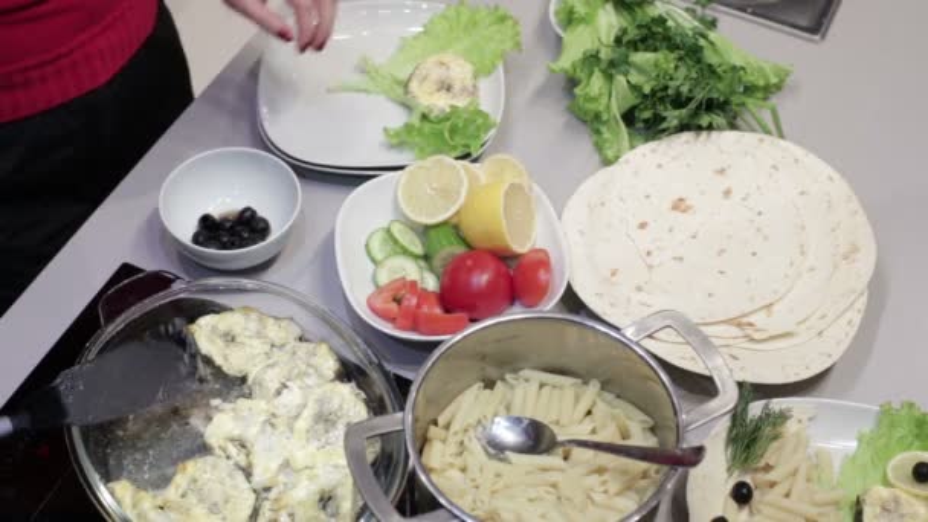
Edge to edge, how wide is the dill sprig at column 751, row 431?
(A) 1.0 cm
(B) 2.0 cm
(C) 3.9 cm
(C) 3.9 cm
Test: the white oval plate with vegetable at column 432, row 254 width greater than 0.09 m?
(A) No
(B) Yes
(B) Yes
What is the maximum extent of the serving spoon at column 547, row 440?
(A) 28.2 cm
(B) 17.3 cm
(B) 17.3 cm
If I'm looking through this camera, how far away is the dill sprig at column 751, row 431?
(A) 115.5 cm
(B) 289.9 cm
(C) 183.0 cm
(A) 115.5 cm
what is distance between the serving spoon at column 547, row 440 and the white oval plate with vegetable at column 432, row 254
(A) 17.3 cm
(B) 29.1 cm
(B) 29.1 cm
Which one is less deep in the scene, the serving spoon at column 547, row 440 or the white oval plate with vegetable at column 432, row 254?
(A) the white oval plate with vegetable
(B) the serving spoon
(B) the serving spoon
